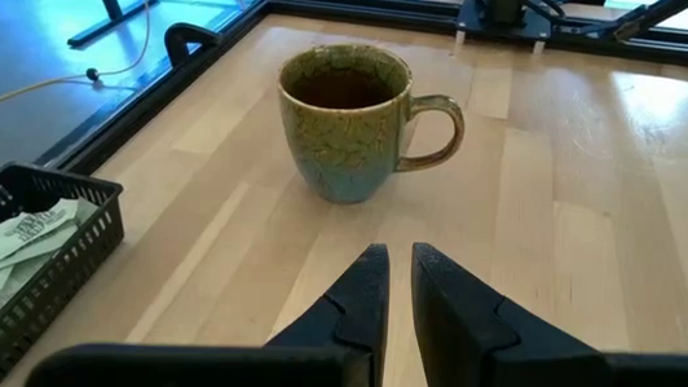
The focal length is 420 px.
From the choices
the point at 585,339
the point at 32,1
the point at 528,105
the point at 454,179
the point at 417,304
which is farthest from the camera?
the point at 32,1

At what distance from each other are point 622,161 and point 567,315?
0.20m

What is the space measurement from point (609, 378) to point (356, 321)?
37mm

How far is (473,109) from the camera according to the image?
47.5 cm

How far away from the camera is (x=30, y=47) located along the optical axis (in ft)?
8.18

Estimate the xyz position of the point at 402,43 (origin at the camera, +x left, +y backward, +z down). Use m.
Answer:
(-0.084, -0.592, -0.214)

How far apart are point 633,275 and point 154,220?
0.39 m

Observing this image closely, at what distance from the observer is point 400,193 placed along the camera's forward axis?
383 mm

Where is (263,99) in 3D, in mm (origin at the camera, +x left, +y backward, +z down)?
(96, -499, -113)

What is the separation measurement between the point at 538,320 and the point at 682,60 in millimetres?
644

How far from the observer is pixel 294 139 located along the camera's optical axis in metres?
0.32

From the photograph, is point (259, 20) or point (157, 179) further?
point (259, 20)

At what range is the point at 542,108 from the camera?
1.554 ft

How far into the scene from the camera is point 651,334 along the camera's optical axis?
0.925 ft

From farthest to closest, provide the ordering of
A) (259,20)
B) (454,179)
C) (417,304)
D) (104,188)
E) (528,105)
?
(259,20)
(528,105)
(454,179)
(104,188)
(417,304)

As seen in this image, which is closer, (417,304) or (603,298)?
(417,304)

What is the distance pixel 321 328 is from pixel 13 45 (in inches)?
129.23

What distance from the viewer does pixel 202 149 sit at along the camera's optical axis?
43.3 cm

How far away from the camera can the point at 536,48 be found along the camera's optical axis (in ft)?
1.83

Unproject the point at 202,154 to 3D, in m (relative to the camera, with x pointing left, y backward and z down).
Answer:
(0.145, -0.428, -0.040)

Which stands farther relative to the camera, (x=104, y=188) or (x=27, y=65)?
(x=27, y=65)

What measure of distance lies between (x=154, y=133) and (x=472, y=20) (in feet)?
1.47

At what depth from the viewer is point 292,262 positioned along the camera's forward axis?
1.088 feet
